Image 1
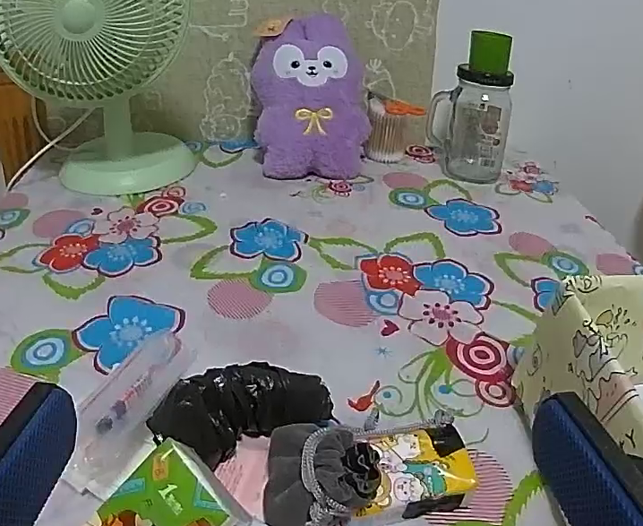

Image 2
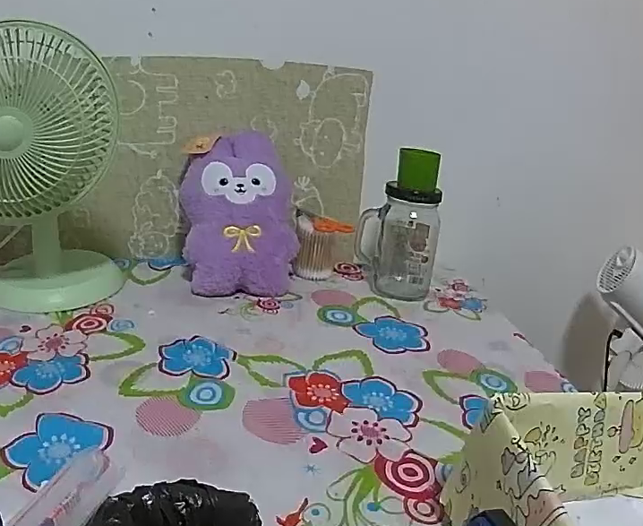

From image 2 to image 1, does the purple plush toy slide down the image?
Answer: no
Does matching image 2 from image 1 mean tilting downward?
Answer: no
